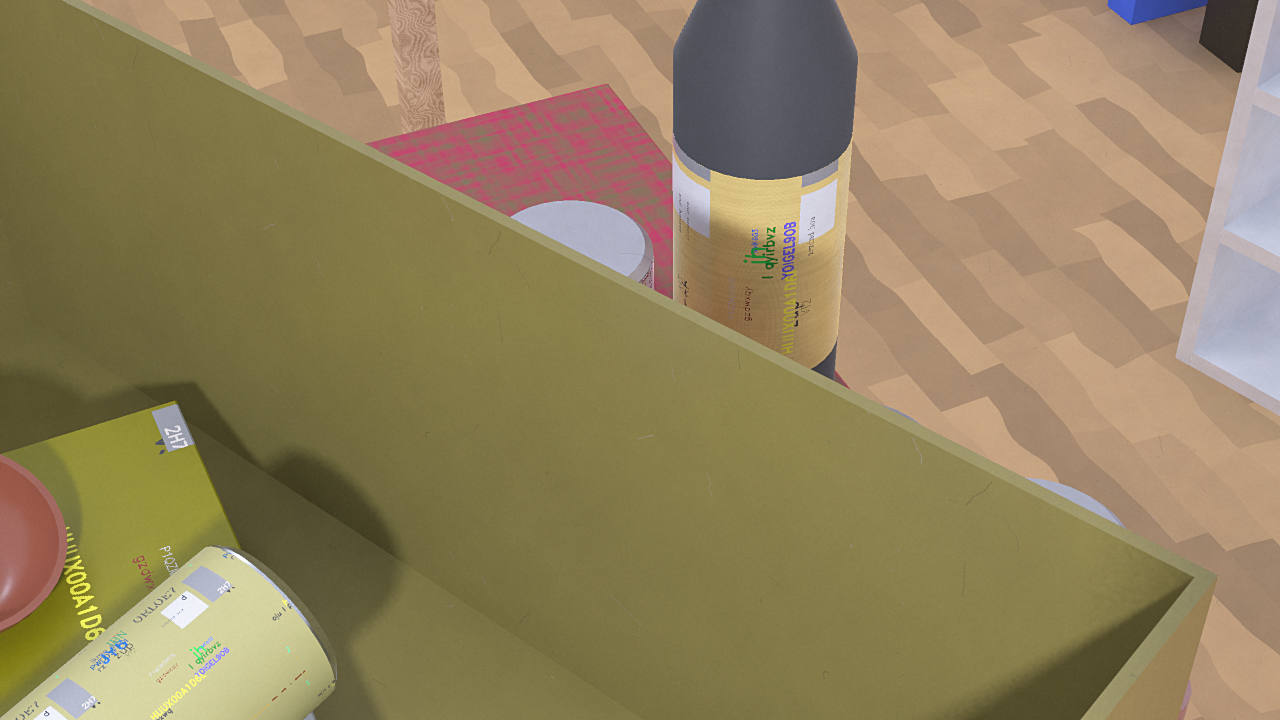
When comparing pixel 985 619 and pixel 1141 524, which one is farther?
pixel 1141 524

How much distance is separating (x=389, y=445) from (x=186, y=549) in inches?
3.53

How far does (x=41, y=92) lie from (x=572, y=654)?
12.91 inches

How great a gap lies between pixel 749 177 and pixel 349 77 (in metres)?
1.72

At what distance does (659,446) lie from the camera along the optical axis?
2.052 ft

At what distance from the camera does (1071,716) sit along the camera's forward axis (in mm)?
559

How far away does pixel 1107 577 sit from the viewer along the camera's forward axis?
517 mm

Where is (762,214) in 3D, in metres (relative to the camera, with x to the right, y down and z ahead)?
(0.051, -0.060, 0.766)

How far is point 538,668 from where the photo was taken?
0.75 meters

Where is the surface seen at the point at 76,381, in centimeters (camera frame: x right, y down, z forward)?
(-27.1, 1.0, 88.9)

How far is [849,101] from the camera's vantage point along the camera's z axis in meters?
0.75

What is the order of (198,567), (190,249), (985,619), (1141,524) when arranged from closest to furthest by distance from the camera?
(985,619)
(198,567)
(190,249)
(1141,524)

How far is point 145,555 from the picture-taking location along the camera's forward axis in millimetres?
718

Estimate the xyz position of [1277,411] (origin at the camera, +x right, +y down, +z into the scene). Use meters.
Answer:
(0.651, 0.053, 1.890)

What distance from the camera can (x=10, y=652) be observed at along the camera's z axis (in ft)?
2.24

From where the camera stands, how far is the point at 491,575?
75.1 centimetres

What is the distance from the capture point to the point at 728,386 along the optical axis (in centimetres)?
58.3

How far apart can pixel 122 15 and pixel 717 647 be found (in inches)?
81.77

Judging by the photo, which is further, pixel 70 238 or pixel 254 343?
pixel 70 238

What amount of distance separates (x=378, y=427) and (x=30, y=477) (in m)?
0.14

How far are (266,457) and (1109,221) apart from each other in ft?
4.94

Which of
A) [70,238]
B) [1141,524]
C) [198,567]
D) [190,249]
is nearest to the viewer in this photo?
[198,567]
